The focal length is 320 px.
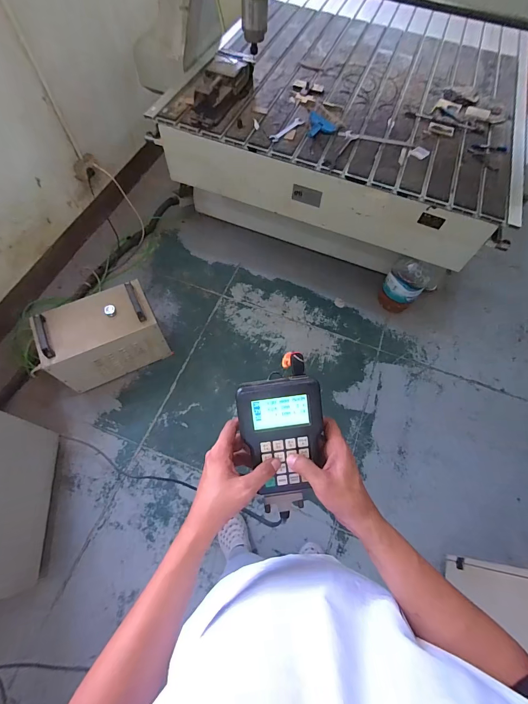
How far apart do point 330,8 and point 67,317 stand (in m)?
2.226

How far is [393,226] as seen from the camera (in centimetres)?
132.2

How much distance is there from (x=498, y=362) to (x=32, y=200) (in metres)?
2.500

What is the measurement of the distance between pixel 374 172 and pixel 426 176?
210mm

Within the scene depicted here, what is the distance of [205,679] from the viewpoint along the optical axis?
25.8 centimetres

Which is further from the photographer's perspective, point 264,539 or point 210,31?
point 210,31

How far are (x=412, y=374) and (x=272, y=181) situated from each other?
1.165m

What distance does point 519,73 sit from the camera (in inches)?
62.24

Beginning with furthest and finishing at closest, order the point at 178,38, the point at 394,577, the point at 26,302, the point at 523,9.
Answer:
the point at 26,302, the point at 178,38, the point at 523,9, the point at 394,577

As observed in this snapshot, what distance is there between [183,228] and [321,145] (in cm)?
108.3

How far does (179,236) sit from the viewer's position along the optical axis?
6.664ft

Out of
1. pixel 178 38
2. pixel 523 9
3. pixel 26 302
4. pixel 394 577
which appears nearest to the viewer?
pixel 394 577

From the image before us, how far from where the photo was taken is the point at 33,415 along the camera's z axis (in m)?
1.476

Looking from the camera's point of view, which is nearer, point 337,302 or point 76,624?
point 76,624

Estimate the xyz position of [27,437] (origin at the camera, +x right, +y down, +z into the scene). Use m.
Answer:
(-0.829, 0.299, 1.129)

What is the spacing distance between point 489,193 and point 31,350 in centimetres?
195.7

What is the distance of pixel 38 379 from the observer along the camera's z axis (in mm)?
1529

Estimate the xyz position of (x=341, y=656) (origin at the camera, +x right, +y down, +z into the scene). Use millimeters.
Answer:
(65, 253, 268)

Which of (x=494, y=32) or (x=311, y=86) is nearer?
(x=311, y=86)

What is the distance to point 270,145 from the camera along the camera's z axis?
1.251 metres

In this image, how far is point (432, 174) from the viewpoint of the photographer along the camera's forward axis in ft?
4.057

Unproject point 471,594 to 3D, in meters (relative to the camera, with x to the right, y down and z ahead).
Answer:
(0.666, 0.775, 1.033)

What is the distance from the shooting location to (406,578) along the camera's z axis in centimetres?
36.9
